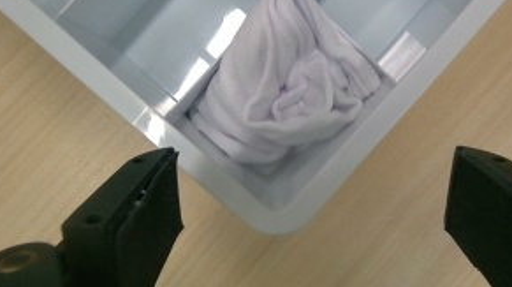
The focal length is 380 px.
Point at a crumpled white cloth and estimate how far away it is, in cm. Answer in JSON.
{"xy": [285, 81], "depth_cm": 15.6}
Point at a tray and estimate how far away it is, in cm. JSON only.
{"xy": [284, 220], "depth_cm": 13.7}
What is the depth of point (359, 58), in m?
0.160
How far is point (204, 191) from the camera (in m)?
0.214
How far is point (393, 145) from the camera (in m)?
0.224
